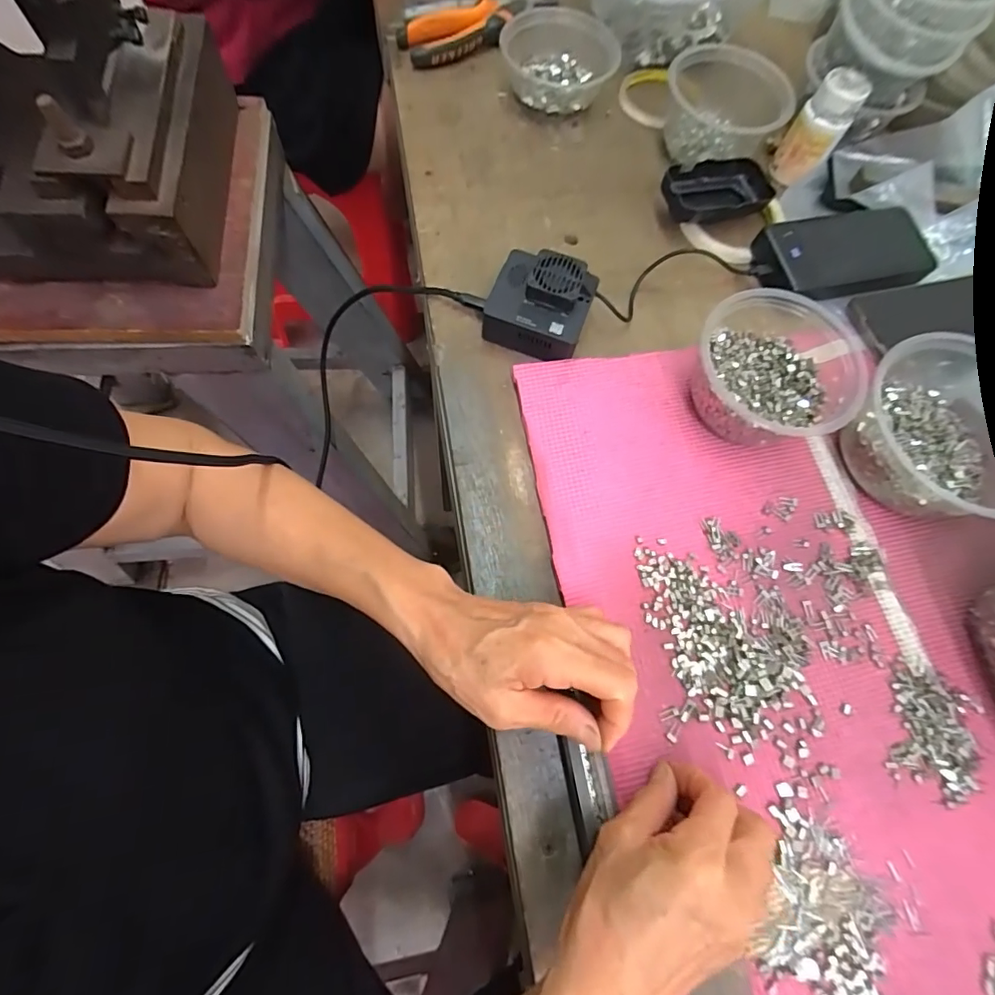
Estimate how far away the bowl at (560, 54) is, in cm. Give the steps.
Edges: (500, 52), (621, 52)
True size ≈ 12.2 cm
Size in pixels = 621 - 500 = 121 px
Focal length ≈ 500 px
Depth = focal length × true size / size in pixels = 500 × 12.2 / 121 = 50.4 cm
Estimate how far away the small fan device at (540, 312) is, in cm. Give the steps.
Edges: (557, 252), (520, 353)
True size ≈ 8.7 cm
Size in pixels = √((557 - 520)² + (353 - 252)²) = 108 px
Depth = focal length × true size / size in pixels = 500 × 8.7 / 108 = 40.3 cm
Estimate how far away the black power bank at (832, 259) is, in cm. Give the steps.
Edges: (751, 269), (924, 238)
True size ≈ 15.6 cm
Size in pixels = √((924 - 751)² + (269 - 238)²) = 176 px
Depth = focal length × true size / size in pixels = 500 × 15.6 / 176 = 44.3 cm
